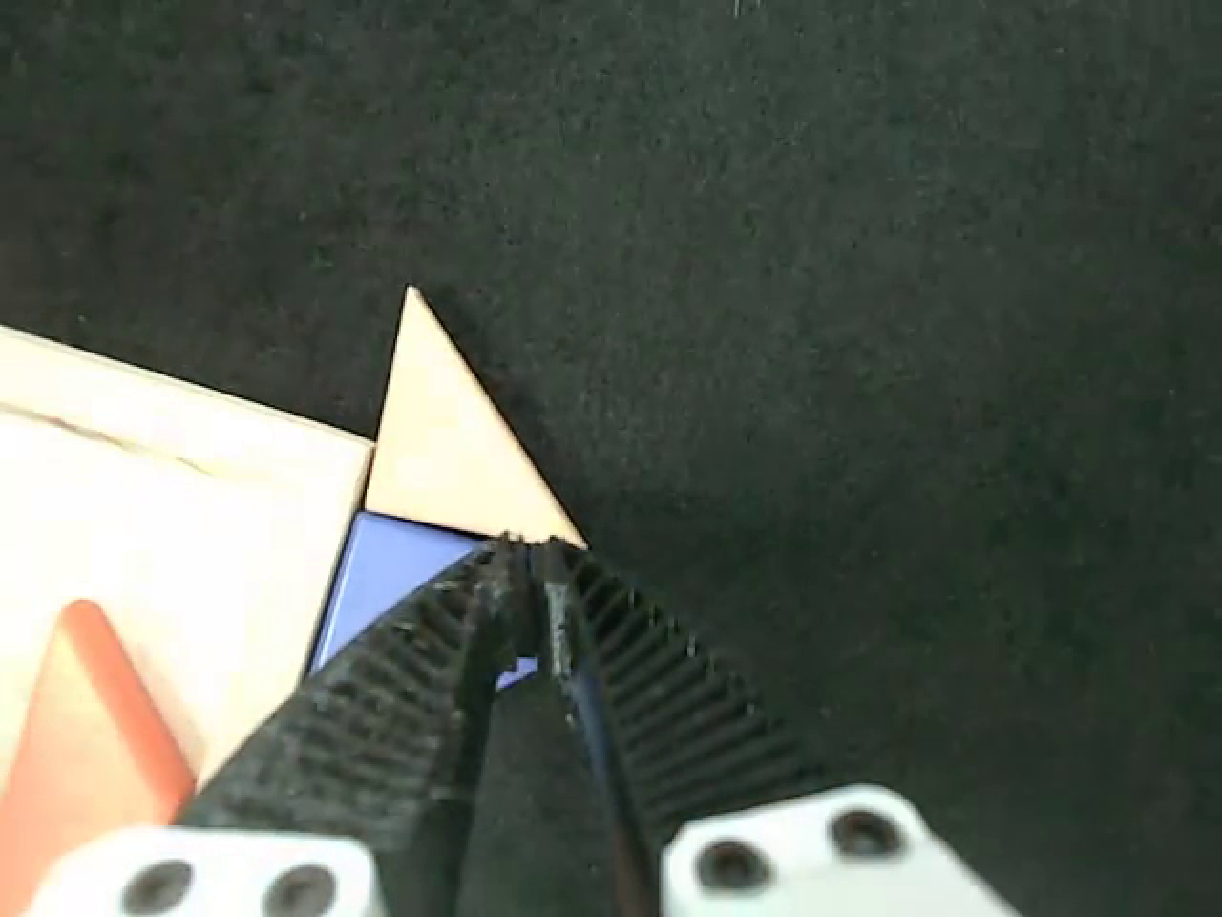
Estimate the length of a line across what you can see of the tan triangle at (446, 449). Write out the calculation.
Actual size ~ 2.5 cm
Edges: (365, 504), (499, 415)
Size in the image = sqrt((499 - 365)**2 + (504 - 415)**2) = 161 px
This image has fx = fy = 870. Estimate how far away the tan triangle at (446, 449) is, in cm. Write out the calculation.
Depth = focal length * actual size / size in the image = 870 * 2.5 / 161 = 13.5 cm
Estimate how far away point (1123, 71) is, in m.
0.14
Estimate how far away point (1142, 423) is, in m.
0.14
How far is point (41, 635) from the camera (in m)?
0.14
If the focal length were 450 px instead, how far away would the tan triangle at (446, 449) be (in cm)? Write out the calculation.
Depth = focal length * actual size / size in the image = 450 * 2.5 / 161 = 7.0 cm
